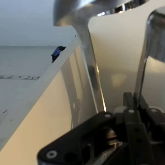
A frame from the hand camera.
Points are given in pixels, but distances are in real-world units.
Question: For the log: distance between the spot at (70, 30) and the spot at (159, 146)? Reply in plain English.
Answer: In the real scene, the spot at (70, 30) and the spot at (159, 146) are separated by 0.350 m, point to point.

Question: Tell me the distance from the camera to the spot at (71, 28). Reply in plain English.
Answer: The depth of the spot at (71, 28) is 0.391 m.

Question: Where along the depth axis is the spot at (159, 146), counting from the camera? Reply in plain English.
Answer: The spot at (159, 146) has a depth from the camera of 0.088 m.

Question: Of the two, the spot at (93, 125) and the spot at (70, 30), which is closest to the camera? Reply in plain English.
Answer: Between the spot at (70, 30) and the spot at (93, 125), the nearer to the camera turns out to be the spot at (93, 125).

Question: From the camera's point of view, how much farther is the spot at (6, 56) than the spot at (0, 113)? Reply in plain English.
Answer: The distance from the camera to the spot at (6, 56) exceeds that to the spot at (0, 113) by 0.161 m.

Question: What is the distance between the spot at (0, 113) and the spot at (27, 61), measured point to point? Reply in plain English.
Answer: In the real scene, the spot at (0, 113) and the spot at (27, 61) are separated by 0.151 m, point to point.

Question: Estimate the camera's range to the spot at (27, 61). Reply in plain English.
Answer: From the lens, the spot at (27, 61) is about 0.359 m away.

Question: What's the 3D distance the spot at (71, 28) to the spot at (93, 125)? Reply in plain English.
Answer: The segment joining the spot at (71, 28) and the spot at (93, 125) has a length of 0.324 m.

